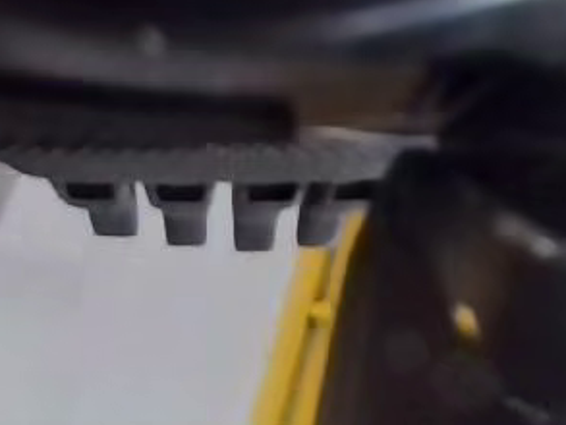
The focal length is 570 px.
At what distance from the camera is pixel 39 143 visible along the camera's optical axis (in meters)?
0.07

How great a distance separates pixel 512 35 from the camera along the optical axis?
0.05 m

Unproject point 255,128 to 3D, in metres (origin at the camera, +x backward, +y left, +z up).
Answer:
(-0.062, 0.003, 0.009)

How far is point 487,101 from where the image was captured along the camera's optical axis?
2.27 inches

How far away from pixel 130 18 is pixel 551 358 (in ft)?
0.15

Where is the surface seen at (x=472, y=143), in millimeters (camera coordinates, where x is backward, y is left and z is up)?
(-57, -18, 6)

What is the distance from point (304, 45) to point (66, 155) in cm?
3.3

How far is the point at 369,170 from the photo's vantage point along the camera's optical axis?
0.07 metres

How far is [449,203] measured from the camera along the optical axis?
5.4 centimetres

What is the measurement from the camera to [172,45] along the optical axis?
0.05 metres

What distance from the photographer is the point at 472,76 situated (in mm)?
56

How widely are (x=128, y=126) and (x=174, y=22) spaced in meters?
0.01

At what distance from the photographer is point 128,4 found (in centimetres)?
5.1

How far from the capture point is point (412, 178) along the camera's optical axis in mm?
58

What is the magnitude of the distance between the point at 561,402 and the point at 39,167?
0.06 meters

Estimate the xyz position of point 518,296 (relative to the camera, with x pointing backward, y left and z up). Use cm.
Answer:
(-4.9, -1.9, -0.7)
